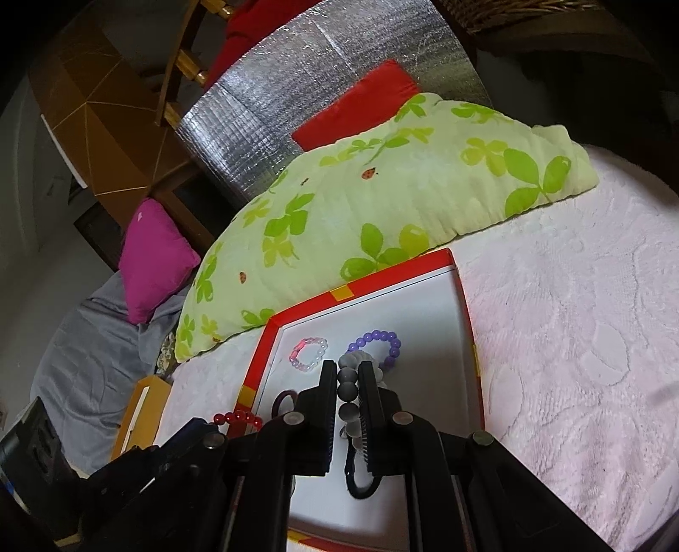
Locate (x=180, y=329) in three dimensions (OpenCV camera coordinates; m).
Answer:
(-0.409, 0.075, 0.558)

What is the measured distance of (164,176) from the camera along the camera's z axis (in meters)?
0.726

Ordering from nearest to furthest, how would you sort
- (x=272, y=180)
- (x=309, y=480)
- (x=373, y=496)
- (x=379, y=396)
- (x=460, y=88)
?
(x=379, y=396), (x=373, y=496), (x=309, y=480), (x=460, y=88), (x=272, y=180)

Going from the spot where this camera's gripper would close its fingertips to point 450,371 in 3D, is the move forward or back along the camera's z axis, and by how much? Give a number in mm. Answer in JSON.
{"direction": "forward", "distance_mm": 63}

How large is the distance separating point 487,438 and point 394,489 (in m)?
0.129

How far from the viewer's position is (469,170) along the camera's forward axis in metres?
0.240

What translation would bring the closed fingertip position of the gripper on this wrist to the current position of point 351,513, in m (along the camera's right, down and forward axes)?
(0.004, 0.129, 0.023)

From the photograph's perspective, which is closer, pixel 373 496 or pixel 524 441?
pixel 524 441

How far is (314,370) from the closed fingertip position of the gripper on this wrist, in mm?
162

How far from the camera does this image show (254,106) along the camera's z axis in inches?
26.13

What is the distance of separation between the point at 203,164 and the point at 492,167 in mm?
1020

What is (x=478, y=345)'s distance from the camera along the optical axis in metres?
0.196

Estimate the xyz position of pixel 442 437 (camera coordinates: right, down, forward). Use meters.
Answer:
(0.033, 0.046, 0.074)

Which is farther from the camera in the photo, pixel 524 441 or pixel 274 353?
pixel 274 353

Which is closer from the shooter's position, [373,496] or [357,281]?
[373,496]

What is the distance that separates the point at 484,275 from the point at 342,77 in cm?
74.2

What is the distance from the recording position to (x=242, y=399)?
29.1 cm

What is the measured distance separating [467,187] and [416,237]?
0.278 ft

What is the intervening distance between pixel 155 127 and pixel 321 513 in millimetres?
1319

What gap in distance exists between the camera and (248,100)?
25.47 inches

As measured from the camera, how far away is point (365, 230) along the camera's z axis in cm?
30.4

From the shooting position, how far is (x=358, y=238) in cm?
31.1

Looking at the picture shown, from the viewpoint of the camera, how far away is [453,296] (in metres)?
0.237

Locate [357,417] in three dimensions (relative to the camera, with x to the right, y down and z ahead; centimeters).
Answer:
(0.6, 5.4, 11.0)

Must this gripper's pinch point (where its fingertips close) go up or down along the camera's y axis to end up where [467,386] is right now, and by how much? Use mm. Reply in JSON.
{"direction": "down", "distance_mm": 30}

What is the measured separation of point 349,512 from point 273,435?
15.2 centimetres

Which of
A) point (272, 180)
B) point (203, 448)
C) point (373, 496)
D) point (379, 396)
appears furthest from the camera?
point (272, 180)
